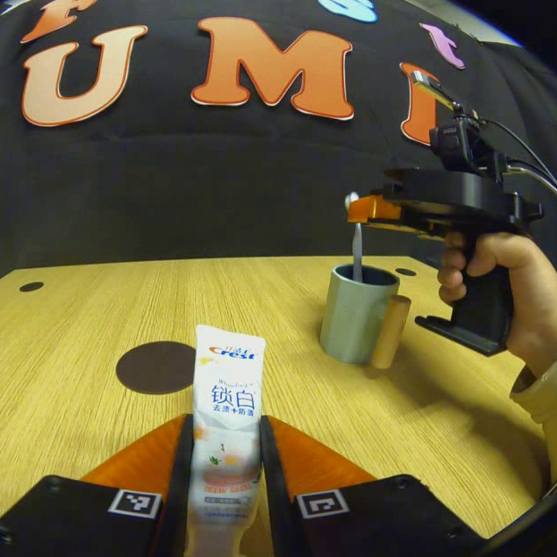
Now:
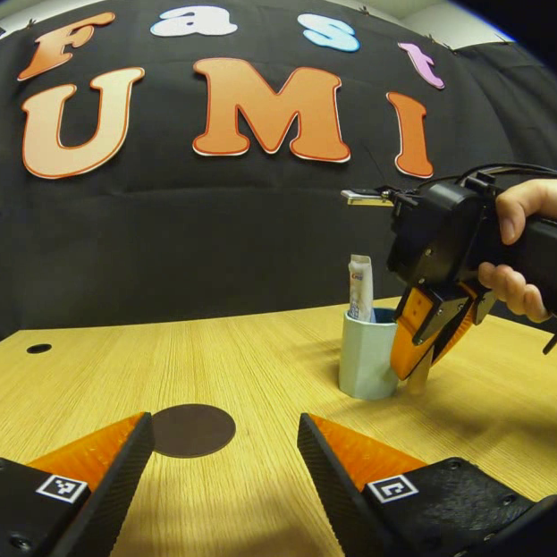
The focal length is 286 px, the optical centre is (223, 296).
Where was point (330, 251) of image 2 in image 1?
[325, 202]
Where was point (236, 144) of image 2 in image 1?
[235, 95]
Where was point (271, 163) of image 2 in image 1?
[270, 114]
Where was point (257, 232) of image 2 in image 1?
[251, 179]
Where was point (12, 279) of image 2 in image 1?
[8, 223]
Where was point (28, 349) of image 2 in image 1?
[20, 287]
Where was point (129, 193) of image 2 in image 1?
[125, 138]
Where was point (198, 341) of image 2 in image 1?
[184, 282]
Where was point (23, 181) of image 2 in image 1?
[22, 130]
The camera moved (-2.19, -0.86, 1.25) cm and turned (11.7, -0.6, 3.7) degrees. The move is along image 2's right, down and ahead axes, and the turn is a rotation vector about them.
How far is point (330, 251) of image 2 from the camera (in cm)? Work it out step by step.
Same point in image 1: (325, 202)
Lens distortion: too large to triangulate
Estimated depth ≈ 64.3 cm
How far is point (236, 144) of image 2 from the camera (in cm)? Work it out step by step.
Same point in image 1: (235, 95)
Lens distortion: too large to triangulate
Estimated depth ≈ 53.6 cm
